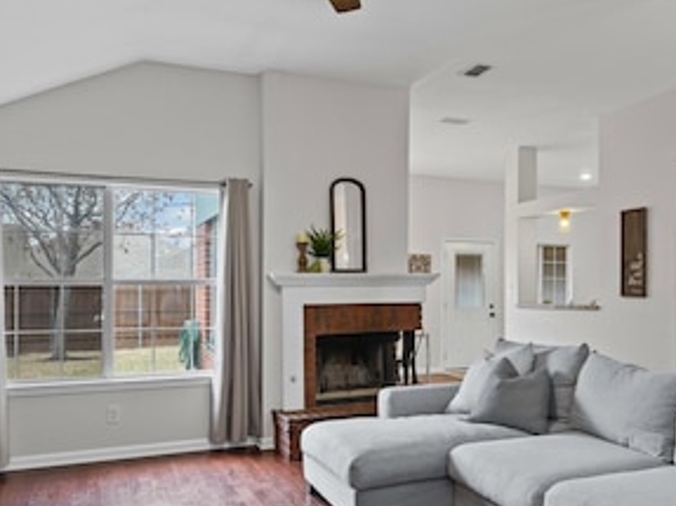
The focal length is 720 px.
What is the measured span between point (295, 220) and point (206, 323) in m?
1.10

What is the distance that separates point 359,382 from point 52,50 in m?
3.23

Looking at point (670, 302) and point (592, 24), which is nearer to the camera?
point (592, 24)

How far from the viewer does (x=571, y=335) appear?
277 inches

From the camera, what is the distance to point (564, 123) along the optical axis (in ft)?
23.1

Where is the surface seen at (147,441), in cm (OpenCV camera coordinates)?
(-138, 141, 556)

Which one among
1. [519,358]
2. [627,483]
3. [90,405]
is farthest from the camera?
[90,405]

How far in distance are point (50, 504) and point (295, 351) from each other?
1926 mm

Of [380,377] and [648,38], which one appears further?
[380,377]

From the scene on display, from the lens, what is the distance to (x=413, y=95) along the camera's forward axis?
639 centimetres

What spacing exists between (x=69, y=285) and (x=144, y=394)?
3.16ft

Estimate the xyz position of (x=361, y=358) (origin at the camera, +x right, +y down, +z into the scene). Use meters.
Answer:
(0.22, 0.89, 6.01)

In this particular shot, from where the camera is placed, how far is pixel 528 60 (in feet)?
17.0

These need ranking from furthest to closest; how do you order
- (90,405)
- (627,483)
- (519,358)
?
(90,405), (519,358), (627,483)

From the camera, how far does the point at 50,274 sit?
18.3 ft

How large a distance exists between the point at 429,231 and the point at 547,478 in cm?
729

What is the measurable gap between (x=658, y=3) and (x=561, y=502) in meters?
3.03

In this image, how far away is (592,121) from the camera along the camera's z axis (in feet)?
22.7

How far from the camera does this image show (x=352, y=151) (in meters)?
5.96

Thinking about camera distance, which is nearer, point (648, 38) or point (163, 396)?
point (648, 38)

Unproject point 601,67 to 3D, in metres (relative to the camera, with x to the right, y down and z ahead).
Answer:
(2.02, -1.41, 5.27)

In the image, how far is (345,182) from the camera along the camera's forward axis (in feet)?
19.4

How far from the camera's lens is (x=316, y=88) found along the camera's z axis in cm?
588
